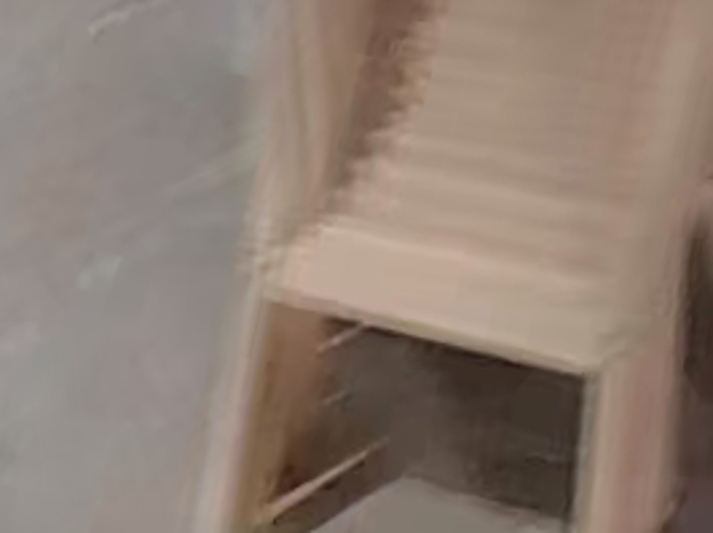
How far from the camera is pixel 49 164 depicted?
2.093 m

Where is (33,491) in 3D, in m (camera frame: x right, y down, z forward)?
(-0.367, 0.255, 1.722)

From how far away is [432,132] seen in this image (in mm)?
1576

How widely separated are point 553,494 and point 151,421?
0.457 meters

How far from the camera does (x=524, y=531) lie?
5.448 feet

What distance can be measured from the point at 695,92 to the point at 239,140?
75.9 cm

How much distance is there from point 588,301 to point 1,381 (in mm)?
694

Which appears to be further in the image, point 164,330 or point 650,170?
point 164,330

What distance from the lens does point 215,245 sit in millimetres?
1873

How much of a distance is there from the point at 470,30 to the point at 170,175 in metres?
0.617

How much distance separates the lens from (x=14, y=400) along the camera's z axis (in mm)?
1708

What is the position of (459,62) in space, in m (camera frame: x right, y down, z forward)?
(0.111, -0.219, 1.620)

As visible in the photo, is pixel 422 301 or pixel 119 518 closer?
pixel 422 301

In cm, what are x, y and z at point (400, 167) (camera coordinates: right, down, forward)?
(4.5, -10.2, 155.1)

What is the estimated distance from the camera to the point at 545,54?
5.224ft

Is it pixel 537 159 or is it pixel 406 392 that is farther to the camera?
pixel 406 392

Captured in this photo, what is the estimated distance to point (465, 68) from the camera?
5.301 feet

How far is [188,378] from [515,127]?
1.604 ft

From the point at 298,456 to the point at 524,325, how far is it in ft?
1.379

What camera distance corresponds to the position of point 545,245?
148.5 cm

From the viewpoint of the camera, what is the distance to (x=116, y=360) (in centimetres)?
175.4
